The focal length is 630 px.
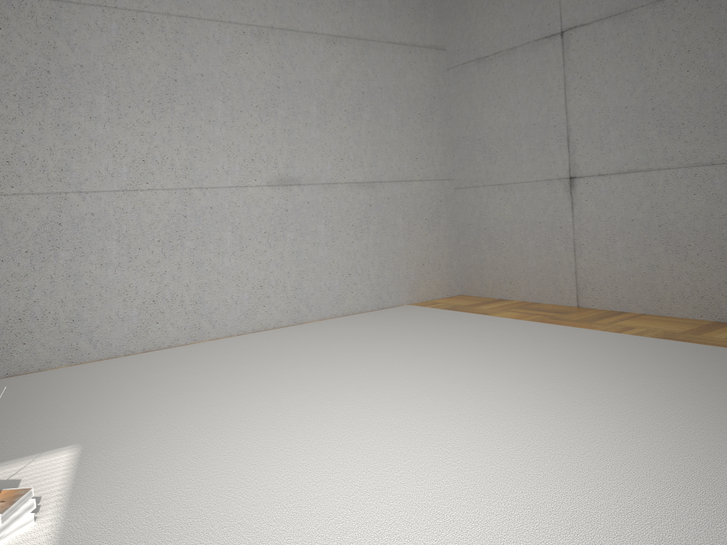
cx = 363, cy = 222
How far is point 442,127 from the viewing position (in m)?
6.34

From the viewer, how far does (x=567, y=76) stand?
5.23 metres

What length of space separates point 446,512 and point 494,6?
4.96 metres

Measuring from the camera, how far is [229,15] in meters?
5.03

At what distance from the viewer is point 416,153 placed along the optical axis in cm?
613

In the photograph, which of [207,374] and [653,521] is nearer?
[653,521]

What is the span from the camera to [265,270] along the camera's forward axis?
16.9ft

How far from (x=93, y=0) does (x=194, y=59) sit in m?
0.80

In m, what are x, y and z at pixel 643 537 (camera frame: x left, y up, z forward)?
(-0.76, -0.85, 1.70)

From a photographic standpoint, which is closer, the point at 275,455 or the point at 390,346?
the point at 275,455

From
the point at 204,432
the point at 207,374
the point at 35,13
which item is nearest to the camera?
the point at 204,432

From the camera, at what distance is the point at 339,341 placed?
4.51 meters

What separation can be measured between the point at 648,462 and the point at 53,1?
4.43 meters

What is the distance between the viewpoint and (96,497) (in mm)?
2175

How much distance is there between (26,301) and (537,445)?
134 inches

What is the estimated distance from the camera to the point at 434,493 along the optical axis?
2041mm

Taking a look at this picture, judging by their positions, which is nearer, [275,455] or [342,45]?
[275,455]

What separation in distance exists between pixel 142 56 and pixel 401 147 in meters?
2.49

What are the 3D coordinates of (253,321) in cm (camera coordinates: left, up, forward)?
(90, -81, 509)

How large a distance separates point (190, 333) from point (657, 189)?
367cm

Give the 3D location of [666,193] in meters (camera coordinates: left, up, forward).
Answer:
(-2.22, 0.21, 4.61)

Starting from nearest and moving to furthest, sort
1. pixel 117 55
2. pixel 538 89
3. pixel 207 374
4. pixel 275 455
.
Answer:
pixel 275 455 < pixel 207 374 < pixel 117 55 < pixel 538 89

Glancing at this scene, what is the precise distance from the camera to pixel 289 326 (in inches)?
208
